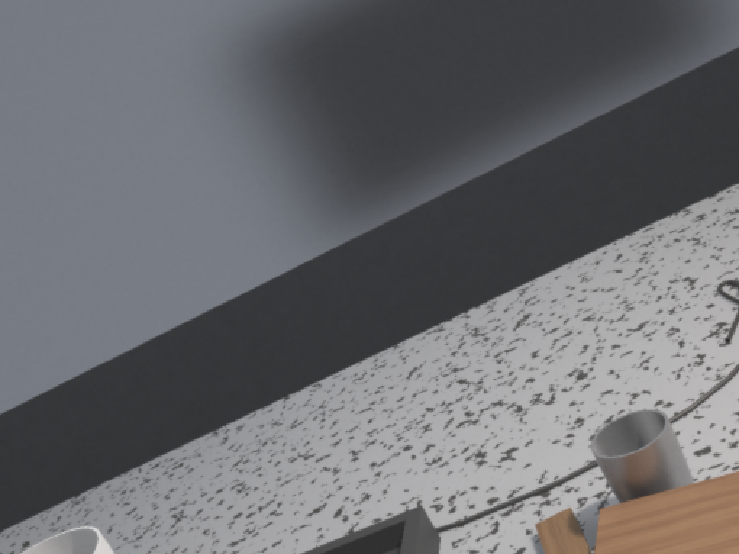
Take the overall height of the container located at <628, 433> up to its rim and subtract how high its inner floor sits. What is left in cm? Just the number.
4
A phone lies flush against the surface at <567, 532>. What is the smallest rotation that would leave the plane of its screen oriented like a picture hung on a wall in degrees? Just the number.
90
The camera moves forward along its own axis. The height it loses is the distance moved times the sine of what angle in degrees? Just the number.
13
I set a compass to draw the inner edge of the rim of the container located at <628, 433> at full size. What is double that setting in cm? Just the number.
4
